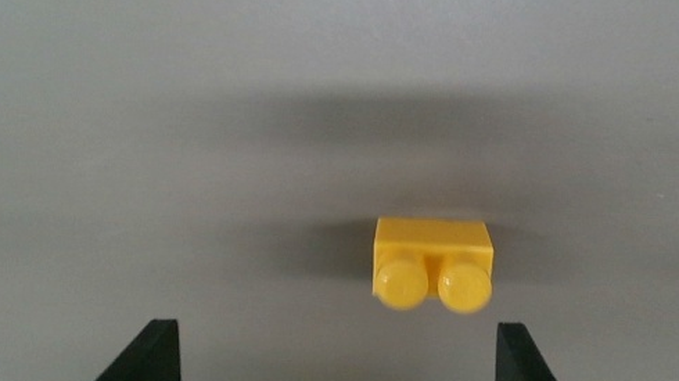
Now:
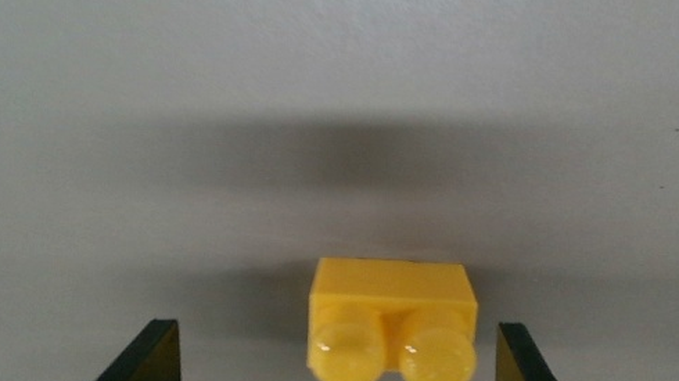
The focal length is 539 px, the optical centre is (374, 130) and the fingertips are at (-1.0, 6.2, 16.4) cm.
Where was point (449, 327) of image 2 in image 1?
[474, 265]
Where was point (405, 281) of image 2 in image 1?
[442, 233]
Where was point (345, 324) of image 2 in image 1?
[399, 263]
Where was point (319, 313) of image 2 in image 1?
[380, 255]
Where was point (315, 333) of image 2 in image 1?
[377, 268]
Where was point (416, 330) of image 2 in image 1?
[450, 266]
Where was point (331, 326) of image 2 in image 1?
[389, 263]
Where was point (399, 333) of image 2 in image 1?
[438, 268]
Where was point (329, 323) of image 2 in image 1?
[387, 261]
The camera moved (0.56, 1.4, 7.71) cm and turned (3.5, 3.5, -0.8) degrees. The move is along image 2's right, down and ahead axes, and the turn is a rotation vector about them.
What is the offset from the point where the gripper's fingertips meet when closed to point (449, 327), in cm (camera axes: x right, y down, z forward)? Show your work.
Match in image 1: (474, 265)
Lens distortion: small
With the camera's turn undone = (474, 265) rotated by (-3.5, -3.5, 0.8) degrees = (440, 300)
Disparity in y = 300 − 327 = -27 px
Pixels from centre = 300 − 130 = 170 px
Depth = (focal length × move down − pixels from centre × move ahead) ÷ disparity = (539 × 1.4 − 170 × 7.71) ÷ (-27) = (754.6 − 1310.7) ÷ (-27) = -556.1 ÷ (-27) = 20.6 cm
Right of the camera = (x − centre x) × depth ÷ focal length = (449 − 374) × 20.6 ÷ 539 = 2.9 cm
Down from the camera = (y − centre y) × depth ÷ focal length = (327 − 130) × 20.6 ÷ 539 = 7.5 cm
Offset = (right, down, depth) − fingertips = (2.9, 7.5, 20.6) − (-1.0, 6.2, 16.4) = (3.9, 1.3, 4.2) cm
Between the fingers? no
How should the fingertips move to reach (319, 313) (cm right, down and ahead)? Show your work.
Match in image 1: (380, 255)
Lens distortion: small
With the camera's turn undone = (380, 255) rotated by (-3.5, -3.5, 0.8) degrees = (345, 290)
Disparity in x = 345 − 319 = 26 px
Pixels from centre = 345 − 374 = -29 px
Depth = (focal length × move right − pixels from centre × move ahead) ÷ disparity = (539 × 0.56 − (-29) × 7.71) ÷ 26 = (301.84 − (-223.59)) ÷ 26 = 525.43 ÷ 26 = 20.2 cm
Right of the camera = (x − centre x) × depth ÷ focal length = (319 − 374) × 20.2 ÷ 539 = -2.1 cm
Down from the camera = (y − centre y) × depth ÷ focal length = (313 − 130) × 20.2 ÷ 539 = 6.9 cm
Offset = (right, down, depth) − fingertips = (-2.1, 6.9, 20.2) − (-1.0, 6.2, 16.4) = (-1.1, 0.7, 3.8) cm
Between the fingers? no
